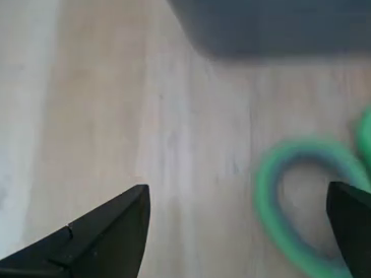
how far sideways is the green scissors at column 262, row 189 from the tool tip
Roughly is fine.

1 cm to the right

